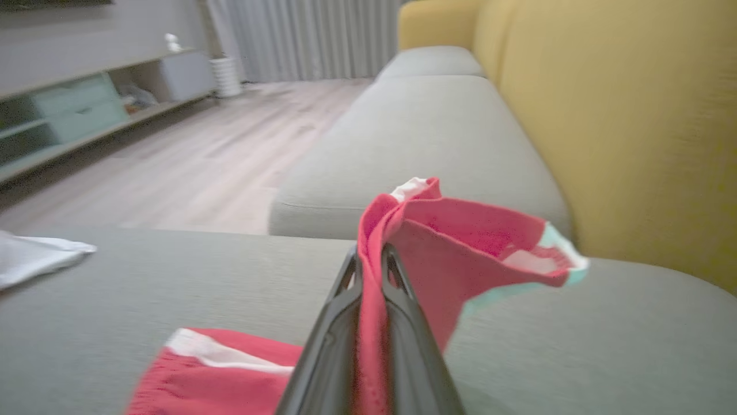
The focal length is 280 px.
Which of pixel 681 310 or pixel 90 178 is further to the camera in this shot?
pixel 90 178

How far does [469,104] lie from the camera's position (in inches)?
33.52

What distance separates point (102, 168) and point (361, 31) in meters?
2.696

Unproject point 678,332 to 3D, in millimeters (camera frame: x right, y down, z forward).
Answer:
(275, 91, 237)

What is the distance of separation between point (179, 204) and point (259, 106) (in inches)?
64.77

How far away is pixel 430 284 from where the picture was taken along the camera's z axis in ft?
0.454

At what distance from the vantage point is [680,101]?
0.300 meters

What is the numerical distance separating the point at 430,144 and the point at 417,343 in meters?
0.593

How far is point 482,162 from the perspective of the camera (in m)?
0.553

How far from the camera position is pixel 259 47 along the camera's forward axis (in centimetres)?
328.8

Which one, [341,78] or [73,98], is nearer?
[73,98]

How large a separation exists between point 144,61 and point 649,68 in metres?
2.811

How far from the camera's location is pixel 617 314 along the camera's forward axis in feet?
0.841

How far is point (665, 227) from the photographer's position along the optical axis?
13.96 inches

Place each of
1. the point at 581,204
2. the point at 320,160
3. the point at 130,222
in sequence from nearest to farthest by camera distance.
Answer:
the point at 581,204 < the point at 320,160 < the point at 130,222

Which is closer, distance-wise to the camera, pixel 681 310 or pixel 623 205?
pixel 681 310

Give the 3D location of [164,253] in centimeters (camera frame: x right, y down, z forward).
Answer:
(-27.2, 3.1, 37.3)

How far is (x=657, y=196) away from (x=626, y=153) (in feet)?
0.237

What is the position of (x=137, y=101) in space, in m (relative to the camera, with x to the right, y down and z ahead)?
(-1.793, -1.003, 2.133)

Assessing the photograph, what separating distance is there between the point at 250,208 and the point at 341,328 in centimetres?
122.0

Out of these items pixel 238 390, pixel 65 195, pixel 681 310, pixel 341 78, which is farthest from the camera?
pixel 341 78

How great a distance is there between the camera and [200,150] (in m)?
1.773

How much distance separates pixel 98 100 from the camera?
1.713m
